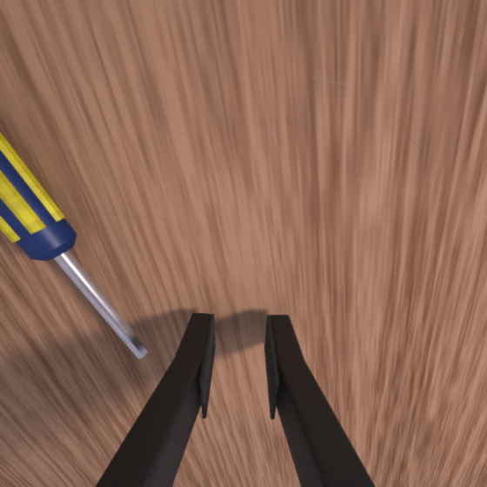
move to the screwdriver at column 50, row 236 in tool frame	6 cm left, then 5 cm up, then 1 cm back.
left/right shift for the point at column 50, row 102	6 cm left.
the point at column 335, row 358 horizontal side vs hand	Right.
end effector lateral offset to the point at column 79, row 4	4 cm left.
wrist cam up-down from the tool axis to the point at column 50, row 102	9 cm up.
